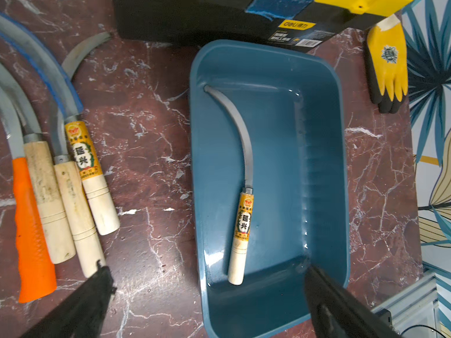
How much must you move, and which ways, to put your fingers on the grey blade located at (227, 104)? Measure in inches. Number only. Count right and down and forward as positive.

(+1.1, -1.1, +9.6)

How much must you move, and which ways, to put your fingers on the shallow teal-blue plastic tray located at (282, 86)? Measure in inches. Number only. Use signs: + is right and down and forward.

(+5.1, -1.8, +11.9)

